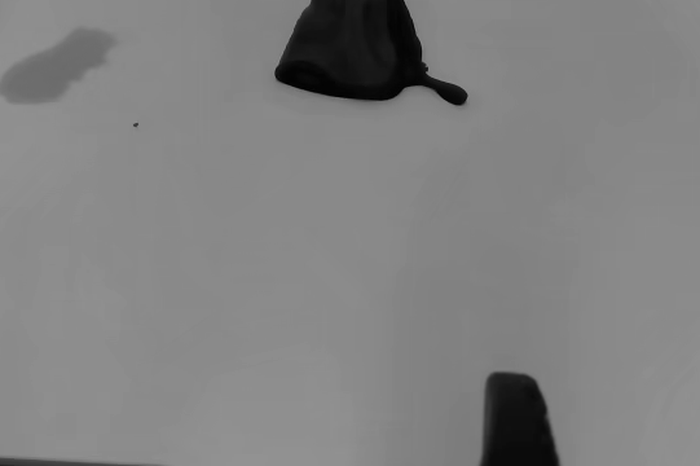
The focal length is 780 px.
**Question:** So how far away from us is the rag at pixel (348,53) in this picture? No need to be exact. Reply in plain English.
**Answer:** Close to 62 cm.

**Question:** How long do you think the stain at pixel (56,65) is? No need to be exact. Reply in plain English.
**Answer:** That's around 10 cm.

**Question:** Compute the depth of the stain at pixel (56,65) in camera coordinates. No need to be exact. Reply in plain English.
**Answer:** 62 cm or so.

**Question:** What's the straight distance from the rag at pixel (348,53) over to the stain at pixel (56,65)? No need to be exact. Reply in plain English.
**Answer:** Estimated: 23 cm.

